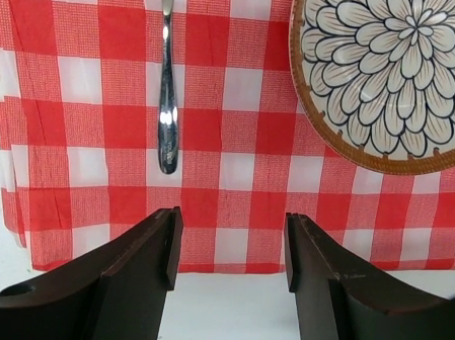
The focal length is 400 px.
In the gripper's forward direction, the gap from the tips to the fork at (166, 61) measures 145 mm.
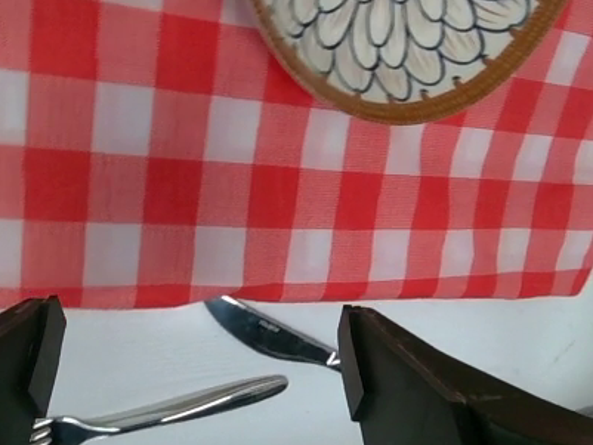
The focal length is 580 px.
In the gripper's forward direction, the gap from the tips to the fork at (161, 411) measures 64 mm.
